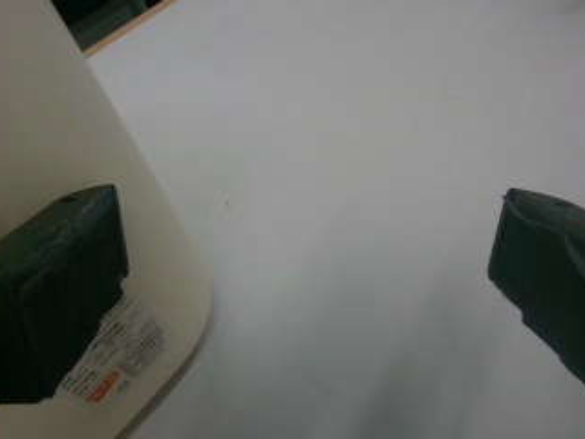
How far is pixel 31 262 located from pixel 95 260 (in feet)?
0.05

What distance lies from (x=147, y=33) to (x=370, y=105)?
29.5cm

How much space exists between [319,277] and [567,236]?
9.6 cm

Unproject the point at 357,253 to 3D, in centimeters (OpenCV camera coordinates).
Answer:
(2.6, 1.4, 16.2)

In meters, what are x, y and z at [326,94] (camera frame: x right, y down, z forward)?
(0.021, -0.077, 0.246)

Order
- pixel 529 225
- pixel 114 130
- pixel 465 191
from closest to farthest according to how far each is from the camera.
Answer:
pixel 529 225 < pixel 114 130 < pixel 465 191

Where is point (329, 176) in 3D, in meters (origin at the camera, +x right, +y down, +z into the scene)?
(0.018, -0.021, 0.196)

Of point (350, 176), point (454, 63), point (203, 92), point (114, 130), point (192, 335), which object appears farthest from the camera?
point (203, 92)

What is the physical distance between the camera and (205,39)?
35.6cm

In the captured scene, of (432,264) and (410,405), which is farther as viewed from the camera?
(432,264)

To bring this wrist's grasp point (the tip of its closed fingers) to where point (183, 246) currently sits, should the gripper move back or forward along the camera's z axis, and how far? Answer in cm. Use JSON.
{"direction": "forward", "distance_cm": 2.5}

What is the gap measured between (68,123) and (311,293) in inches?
4.00

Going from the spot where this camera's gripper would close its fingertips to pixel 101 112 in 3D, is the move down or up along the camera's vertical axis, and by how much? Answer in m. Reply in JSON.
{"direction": "up", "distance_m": 0.030}

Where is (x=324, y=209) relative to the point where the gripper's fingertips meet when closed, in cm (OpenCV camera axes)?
(0.8, -0.7, 7.0)

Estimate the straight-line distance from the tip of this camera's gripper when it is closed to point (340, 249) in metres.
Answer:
0.06

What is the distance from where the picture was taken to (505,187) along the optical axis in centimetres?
16.7

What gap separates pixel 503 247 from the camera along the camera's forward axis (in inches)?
3.51

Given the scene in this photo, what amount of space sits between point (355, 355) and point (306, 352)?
1.7 cm

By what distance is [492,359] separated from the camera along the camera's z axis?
0.405 ft

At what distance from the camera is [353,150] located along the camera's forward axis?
0.20 metres

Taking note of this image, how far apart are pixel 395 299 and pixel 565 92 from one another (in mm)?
142

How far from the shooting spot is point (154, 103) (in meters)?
0.29

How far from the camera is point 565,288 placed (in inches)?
2.88

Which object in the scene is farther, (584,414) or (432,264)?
(432,264)

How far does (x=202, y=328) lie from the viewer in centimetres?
14.7

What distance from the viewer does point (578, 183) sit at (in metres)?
0.16

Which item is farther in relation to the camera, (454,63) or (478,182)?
(454,63)
